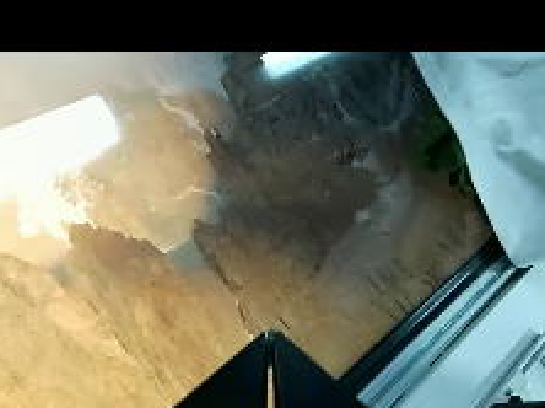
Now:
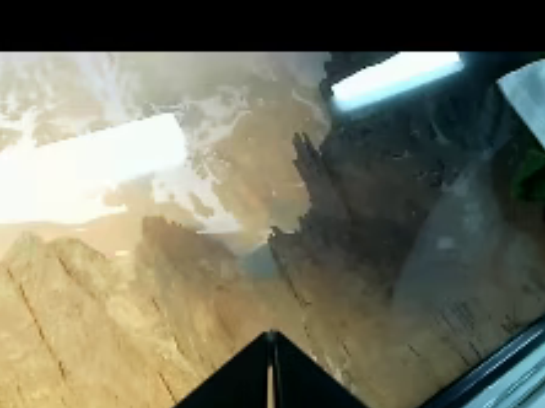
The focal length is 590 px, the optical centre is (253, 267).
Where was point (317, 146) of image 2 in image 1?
[228, 138]
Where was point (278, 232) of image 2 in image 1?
[201, 225]
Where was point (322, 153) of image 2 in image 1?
[234, 145]
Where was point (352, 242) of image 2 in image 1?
[271, 227]
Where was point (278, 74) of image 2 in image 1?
[183, 72]
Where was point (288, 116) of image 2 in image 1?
[197, 113]
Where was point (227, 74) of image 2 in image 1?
[132, 78]
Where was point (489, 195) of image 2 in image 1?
[398, 165]
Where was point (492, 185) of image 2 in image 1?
[399, 155]
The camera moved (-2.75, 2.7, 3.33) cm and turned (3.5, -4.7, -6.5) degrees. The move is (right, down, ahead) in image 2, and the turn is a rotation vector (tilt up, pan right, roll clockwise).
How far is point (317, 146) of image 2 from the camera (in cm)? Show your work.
Same point in image 1: (228, 138)
Lens distortion: small
With the camera's turn undone = (228, 138) rotated by (-3.5, 4.7, 6.5) degrees = (289, 176)
Shift in y = 176 − 146 = 30 px
Pixels from centre = 176 − 267 = -91 px
Depth = (focal length × move down − pixels from centre × move ahead) ÷ shift = (590 × 2.7 − (-91) × 3.33) ÷ 30 = (1593 − (-303.03)) ÷ 30 = 1896.03 ÷ 30 = 63.2 cm
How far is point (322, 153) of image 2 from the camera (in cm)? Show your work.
Same point in image 1: (234, 145)
Lens distortion: small
With the camera's turn undone = (234, 145) rotated by (-3.5, 4.7, 6.5) degrees = (294, 183)
Shift in y = 183 − 153 = 30 px
Pixels from centre = 183 − 267 = -84 px
Depth = (focal length × move down − pixels from centre × move ahead) ÷ shift = (590 × 2.7 − (-84) × 3.33) ÷ 30 = (1593 − (-279.72)) ÷ 30 = 1872.72 ÷ 30 = 62.4 cm
